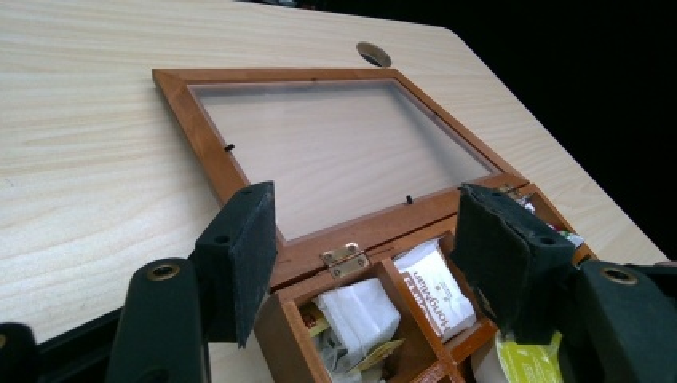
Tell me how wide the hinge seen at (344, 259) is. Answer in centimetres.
1.4 cm

